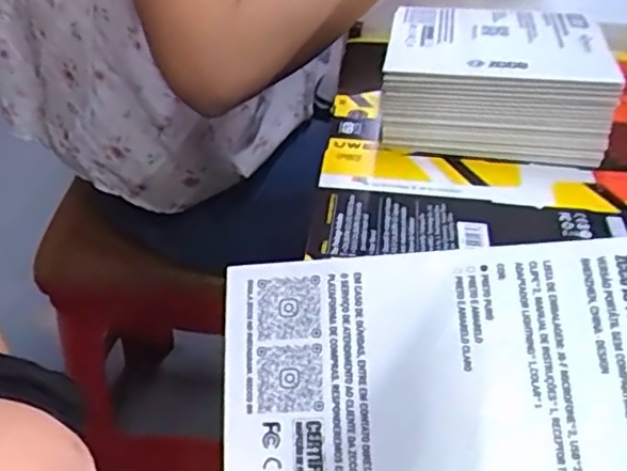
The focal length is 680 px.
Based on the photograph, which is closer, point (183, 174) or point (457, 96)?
point (457, 96)

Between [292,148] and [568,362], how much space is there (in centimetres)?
53.9

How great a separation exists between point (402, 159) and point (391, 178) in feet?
0.087

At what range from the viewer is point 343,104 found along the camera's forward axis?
43.9 centimetres

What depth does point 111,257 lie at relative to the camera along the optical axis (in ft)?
2.588

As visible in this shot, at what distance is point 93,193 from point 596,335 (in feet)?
2.219

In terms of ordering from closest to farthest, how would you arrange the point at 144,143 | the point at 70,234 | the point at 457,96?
the point at 457,96 → the point at 144,143 → the point at 70,234

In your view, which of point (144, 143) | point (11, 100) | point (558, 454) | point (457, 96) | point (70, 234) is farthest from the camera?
point (70, 234)

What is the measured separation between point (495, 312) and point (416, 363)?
2.3cm

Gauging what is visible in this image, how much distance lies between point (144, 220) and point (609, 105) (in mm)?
479

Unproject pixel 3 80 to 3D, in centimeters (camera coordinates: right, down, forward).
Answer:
(-30.6, -15.3, 67.2)

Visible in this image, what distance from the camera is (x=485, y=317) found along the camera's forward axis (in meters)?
0.168

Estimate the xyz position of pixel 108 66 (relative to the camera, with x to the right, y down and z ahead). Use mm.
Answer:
(-176, -144, 583)

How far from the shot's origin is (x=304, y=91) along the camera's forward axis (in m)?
0.726

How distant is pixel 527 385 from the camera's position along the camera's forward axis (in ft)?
0.528

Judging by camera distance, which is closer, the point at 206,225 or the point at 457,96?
the point at 457,96

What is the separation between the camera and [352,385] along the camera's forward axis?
168 millimetres

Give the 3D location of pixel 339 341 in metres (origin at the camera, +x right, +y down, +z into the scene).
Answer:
(0.007, 0.026, 0.171)

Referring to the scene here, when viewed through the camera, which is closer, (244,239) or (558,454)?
(558,454)

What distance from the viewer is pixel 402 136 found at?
0.385 meters

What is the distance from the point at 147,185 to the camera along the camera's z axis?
25.18 inches

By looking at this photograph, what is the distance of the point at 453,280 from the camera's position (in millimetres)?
172

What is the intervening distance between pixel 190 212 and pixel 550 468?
0.531 m
